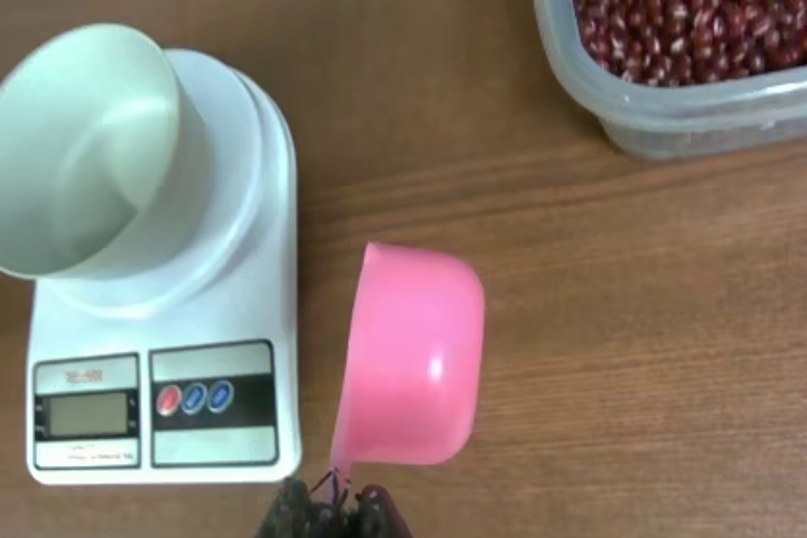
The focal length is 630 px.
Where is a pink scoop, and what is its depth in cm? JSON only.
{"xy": [417, 322], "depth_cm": 10.5}
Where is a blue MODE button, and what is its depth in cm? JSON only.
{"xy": [223, 389], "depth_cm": 29.0}
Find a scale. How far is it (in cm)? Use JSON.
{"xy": [163, 355], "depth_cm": 30.4}
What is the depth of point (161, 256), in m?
0.28
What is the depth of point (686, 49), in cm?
22.2
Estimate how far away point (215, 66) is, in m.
0.32
